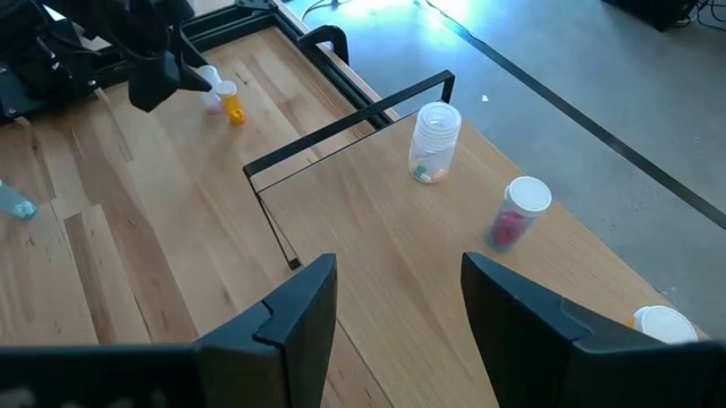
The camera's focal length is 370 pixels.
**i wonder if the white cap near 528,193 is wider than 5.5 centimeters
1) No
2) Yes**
1

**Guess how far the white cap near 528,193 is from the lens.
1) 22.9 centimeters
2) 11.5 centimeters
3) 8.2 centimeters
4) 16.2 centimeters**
1

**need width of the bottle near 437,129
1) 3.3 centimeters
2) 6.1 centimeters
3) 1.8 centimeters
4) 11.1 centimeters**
1

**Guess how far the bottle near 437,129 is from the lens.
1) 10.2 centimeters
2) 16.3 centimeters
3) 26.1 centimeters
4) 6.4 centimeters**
3

